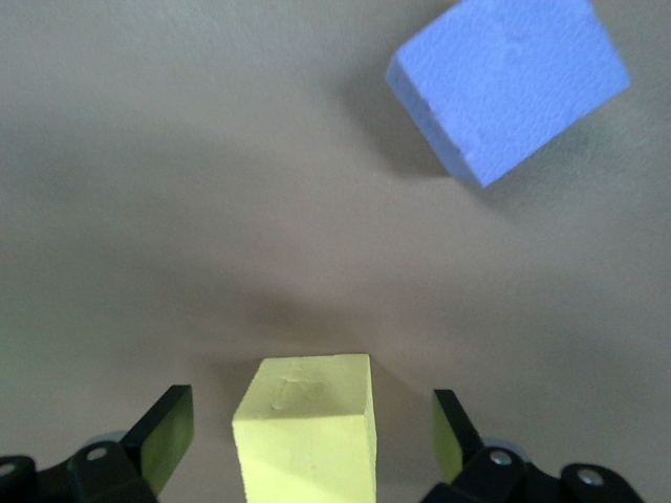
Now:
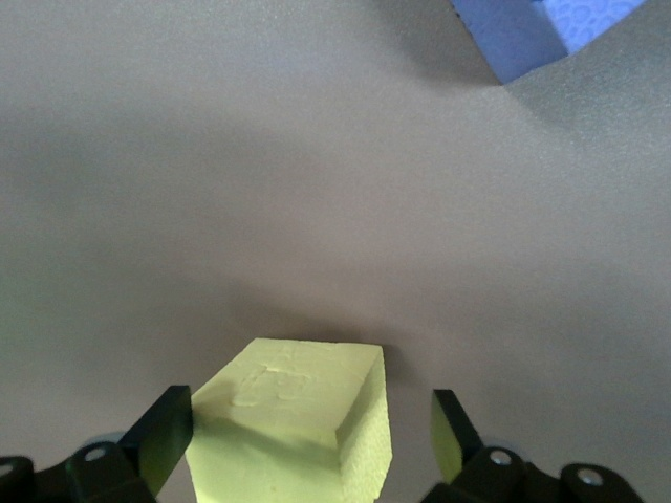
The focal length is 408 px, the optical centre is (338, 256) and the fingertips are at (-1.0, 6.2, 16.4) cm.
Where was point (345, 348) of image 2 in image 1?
[342, 358]
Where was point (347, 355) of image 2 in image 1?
[346, 363]
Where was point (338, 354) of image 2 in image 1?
[338, 363]
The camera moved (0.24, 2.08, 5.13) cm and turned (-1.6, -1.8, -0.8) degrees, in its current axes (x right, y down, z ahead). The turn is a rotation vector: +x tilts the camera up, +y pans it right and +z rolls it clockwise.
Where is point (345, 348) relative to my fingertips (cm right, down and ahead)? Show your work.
In image 1: (342, 358)
Lens distortion: small
Without the rotation = (342, 358) rotated by (1.6, 1.8, 0.8) degrees = (353, 346)
Shift in x = 353 - 345 = 8 px, too small to triangulate
Depth: about 17.9 cm
Right of the camera = (x - centre x) * depth / focal length = (345 - 338) * 17.9 / 408 = 0.3 cm
Down from the camera = (y - centre y) * depth / focal length = (348 - 256) * 17.9 / 408 = 4.0 cm
Offset = (right, down, depth) - fingertips = (0.3, 4.0, 17.9) - (-1.0, 6.2, 16.4) = (1.3, -2.2, 1.5) cm
Between the fingers? no
